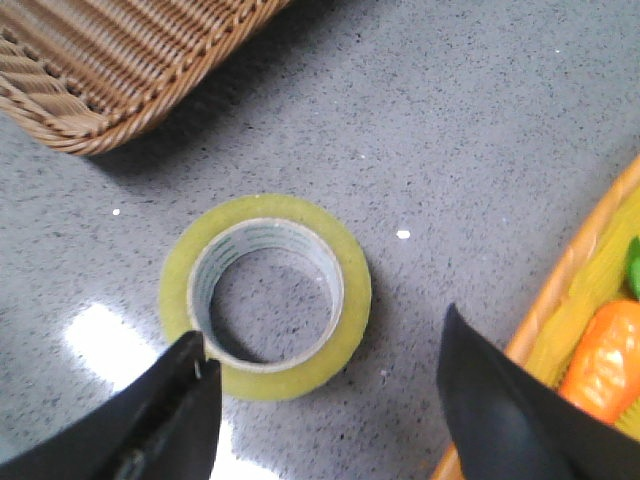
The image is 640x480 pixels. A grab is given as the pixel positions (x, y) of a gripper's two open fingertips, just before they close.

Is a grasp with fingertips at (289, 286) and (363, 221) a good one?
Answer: Yes

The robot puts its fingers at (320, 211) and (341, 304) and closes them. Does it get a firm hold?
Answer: No

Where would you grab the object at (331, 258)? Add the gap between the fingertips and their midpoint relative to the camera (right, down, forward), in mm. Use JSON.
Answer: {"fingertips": [[308, 286], [376, 267]], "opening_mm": 42, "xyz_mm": [15, 29, 292]}

